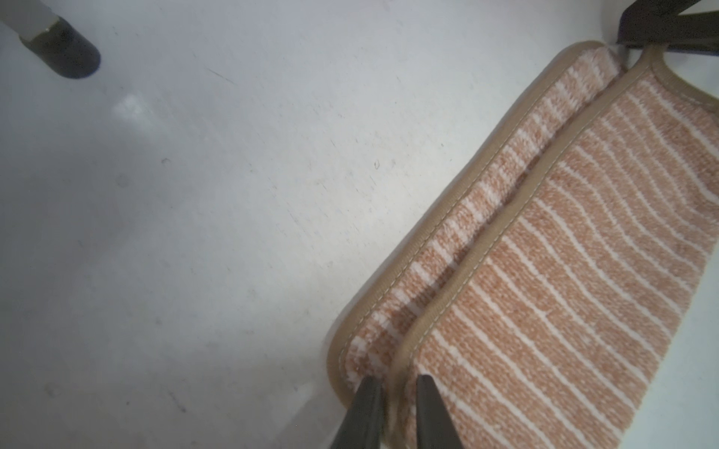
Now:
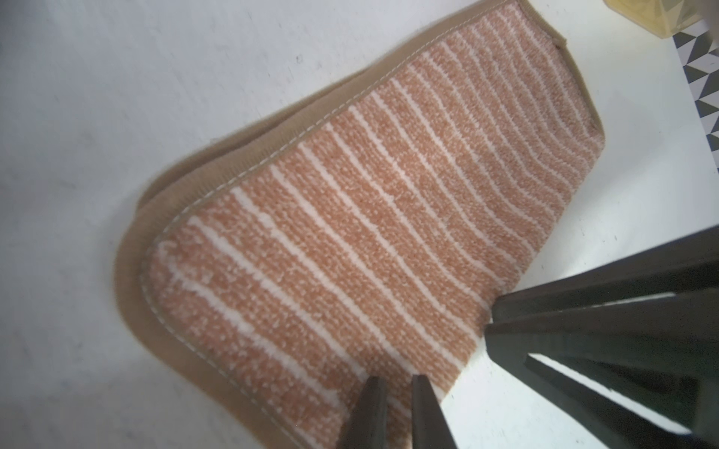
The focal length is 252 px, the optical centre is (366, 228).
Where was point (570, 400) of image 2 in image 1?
moved
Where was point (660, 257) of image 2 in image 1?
moved
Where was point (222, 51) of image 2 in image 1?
[318, 174]
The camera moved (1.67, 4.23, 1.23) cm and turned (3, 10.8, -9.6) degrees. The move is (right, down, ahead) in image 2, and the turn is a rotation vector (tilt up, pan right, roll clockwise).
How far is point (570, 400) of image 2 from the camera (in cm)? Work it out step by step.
Same point in image 1: it moved, so can't triangulate
Depth ≈ 8.7 cm
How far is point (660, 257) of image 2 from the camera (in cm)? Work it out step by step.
Same point in image 1: it moved, so can't triangulate
Depth ≈ 7.9 cm
